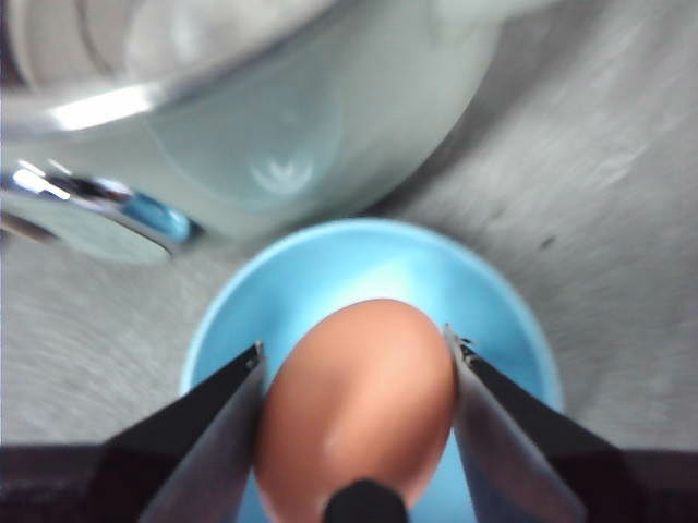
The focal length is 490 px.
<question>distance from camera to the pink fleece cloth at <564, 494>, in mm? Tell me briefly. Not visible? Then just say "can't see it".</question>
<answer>can't see it</answer>
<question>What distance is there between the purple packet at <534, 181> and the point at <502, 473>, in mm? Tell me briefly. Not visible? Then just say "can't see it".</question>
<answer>can't see it</answer>
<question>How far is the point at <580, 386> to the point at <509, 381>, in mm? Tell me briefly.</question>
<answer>As the crow flies, the point at <580, 386> to the point at <509, 381> is 113 millimetres.</answer>
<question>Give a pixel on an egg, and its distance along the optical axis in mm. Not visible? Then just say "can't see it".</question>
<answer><359, 404>, 98 millimetres</answer>
